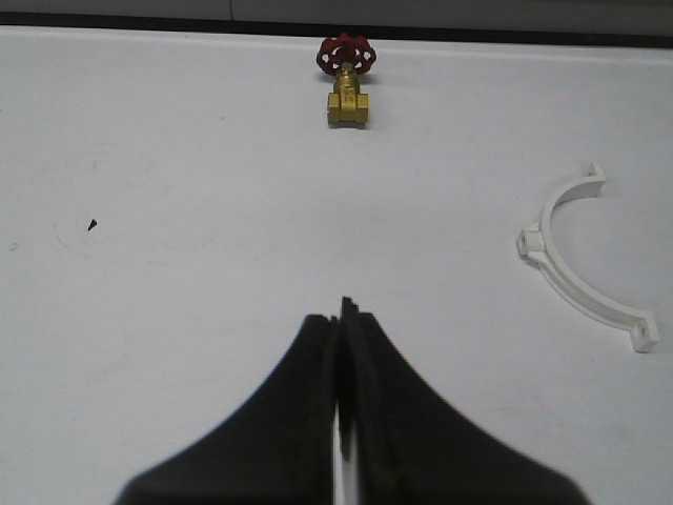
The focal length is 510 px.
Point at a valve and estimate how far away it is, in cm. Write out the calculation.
Position in the image: (347, 57)
Opposite edges: (344, 122), (347, 33)
Apparent size = √((347 − 344)² + (122 − 33)²) = 89 px
True size ≈ 7.5 cm
Depth = focal length × true size / apparent size = 510 × 7.5 / 89 = 43.0 cm
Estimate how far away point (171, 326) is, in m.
0.332
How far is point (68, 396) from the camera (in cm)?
30.4
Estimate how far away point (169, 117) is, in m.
0.440
